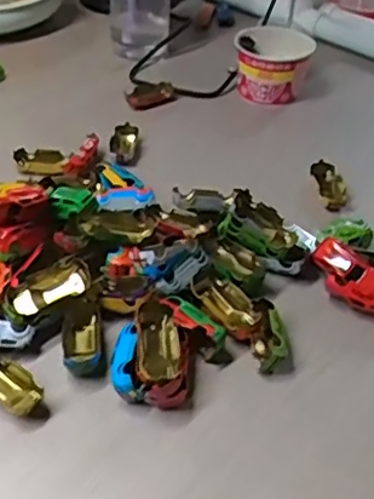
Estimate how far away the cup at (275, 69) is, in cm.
81.2
